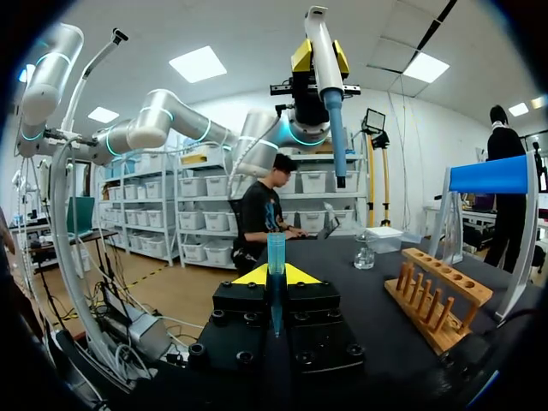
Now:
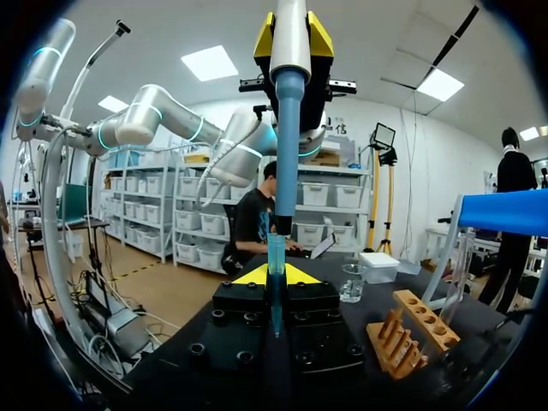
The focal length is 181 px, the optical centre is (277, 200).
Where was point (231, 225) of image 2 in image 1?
[238, 219]
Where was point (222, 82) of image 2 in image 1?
[211, 82]
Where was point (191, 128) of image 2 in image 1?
[200, 128]
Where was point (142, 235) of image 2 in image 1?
[147, 241]
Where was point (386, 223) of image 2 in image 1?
[384, 204]
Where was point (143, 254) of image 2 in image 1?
[150, 260]
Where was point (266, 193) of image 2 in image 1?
[269, 184]
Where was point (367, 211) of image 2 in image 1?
[365, 194]
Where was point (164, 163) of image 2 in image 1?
[162, 167]
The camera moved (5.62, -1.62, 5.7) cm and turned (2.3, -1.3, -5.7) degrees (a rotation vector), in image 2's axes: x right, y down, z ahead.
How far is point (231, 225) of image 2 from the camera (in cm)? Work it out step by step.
In image 1: (238, 219)
Lens distortion: small
Without the rotation = (238, 219) rotated by (-2.3, 1.3, 5.7) degrees = (240, 222)
Disparity in x = 240 - 231 = 9 px, too small to triangulate
Depth ≈ 129.2 cm
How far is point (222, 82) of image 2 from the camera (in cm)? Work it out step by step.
In image 1: (211, 82)
Lens distortion: too large to triangulate
Depth ≈ 215.8 cm
